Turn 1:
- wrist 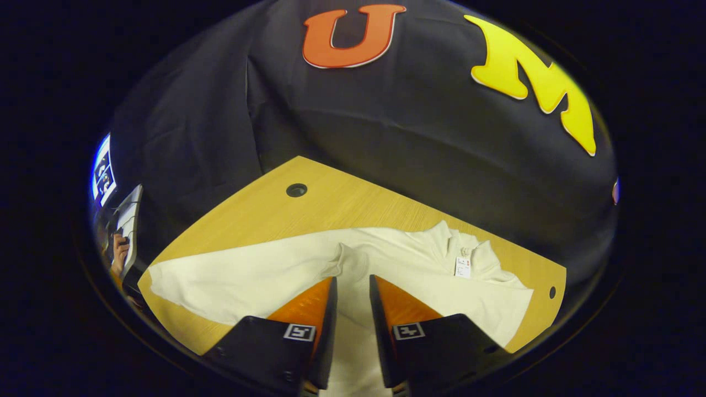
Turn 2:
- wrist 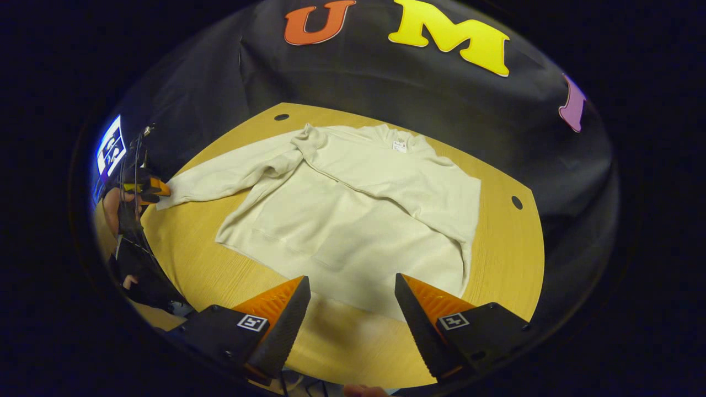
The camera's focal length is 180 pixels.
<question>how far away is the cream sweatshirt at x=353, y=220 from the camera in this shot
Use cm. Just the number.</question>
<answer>29.7</answer>
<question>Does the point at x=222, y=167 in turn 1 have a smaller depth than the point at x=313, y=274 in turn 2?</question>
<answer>no</answer>
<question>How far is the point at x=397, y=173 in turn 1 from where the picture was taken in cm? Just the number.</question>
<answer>42.5</answer>
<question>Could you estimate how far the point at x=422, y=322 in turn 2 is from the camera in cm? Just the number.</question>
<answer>7.5</answer>
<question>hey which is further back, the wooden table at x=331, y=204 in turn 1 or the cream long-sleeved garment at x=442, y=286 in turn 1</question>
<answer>wooden table</answer>
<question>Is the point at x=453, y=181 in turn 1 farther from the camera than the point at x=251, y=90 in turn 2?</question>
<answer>no</answer>
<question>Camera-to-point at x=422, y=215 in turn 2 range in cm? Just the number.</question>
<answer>31.6</answer>
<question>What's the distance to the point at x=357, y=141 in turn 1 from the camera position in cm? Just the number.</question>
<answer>42.6</answer>
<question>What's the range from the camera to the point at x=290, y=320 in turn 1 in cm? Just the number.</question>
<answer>7.4</answer>
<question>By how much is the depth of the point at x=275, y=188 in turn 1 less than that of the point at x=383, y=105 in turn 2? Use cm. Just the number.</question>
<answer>9.1</answer>
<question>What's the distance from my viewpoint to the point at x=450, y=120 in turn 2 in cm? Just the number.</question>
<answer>45.7</answer>
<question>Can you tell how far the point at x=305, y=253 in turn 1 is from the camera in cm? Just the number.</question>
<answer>28.5</answer>
